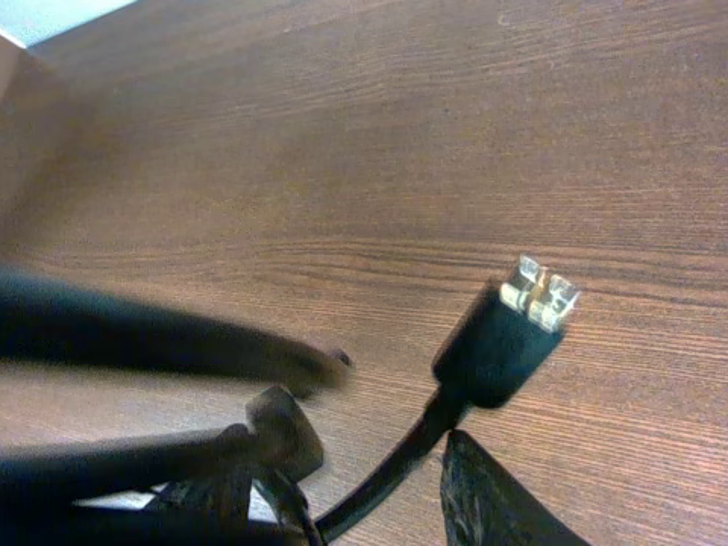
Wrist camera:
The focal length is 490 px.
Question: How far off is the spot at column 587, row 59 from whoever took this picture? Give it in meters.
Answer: 0.34 meters.

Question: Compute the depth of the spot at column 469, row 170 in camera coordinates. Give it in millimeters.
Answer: 362 millimeters.

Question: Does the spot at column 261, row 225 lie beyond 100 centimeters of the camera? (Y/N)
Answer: N.

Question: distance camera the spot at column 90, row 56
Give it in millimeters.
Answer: 734 millimeters.

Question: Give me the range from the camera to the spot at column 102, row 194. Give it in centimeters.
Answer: 60 centimeters.

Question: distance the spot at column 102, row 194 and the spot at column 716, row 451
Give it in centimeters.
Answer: 64 centimeters.

